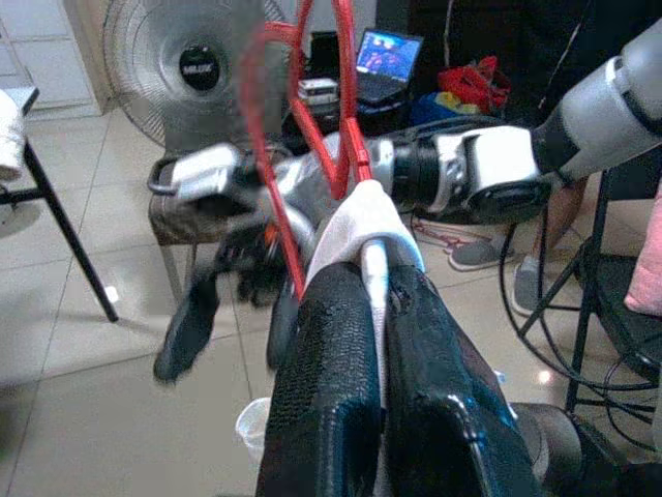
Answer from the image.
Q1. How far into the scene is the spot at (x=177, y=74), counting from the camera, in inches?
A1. about 39.5 inches

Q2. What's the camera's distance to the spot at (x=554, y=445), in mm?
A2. about 340 millimeters

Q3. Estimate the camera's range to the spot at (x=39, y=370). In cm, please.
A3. about 118.3 centimeters

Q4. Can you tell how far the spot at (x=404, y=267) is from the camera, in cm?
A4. about 8.5 centimeters

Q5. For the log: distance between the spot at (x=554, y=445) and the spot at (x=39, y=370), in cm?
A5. about 132.2 centimeters

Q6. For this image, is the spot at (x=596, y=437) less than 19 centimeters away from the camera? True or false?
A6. false

